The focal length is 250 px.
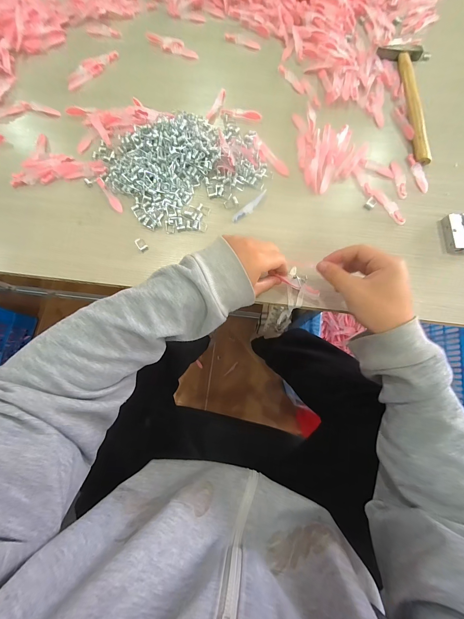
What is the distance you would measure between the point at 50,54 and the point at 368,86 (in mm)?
673

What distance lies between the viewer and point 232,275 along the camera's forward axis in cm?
30.8

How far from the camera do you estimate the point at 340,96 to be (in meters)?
0.48

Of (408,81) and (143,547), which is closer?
(143,547)

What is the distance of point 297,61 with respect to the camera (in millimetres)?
525

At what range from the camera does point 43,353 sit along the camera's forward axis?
27.3 cm

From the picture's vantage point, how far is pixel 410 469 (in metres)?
0.30

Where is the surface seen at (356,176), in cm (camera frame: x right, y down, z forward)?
(22.1, -23.5, 44.5)

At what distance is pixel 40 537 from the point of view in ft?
0.70

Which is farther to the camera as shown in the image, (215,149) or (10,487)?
(215,149)

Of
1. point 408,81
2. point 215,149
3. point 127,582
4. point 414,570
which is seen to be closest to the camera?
point 127,582

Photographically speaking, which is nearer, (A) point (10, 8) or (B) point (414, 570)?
(B) point (414, 570)

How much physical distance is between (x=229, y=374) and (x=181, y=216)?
32.40 inches

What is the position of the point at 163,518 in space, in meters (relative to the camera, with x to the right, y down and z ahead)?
(-0.071, 0.217, 0.261)

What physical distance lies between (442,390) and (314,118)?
498 millimetres

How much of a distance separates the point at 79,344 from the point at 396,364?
1.193 ft

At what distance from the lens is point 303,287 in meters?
0.37

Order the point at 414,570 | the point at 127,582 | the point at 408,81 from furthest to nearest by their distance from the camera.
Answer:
the point at 408,81, the point at 414,570, the point at 127,582

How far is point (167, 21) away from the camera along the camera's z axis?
0.57 metres

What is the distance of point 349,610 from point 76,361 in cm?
35.0

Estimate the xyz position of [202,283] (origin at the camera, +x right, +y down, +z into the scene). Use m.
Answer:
(-0.035, -0.030, 0.297)

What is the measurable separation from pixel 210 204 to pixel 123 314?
0.835 feet

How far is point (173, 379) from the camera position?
0.49m
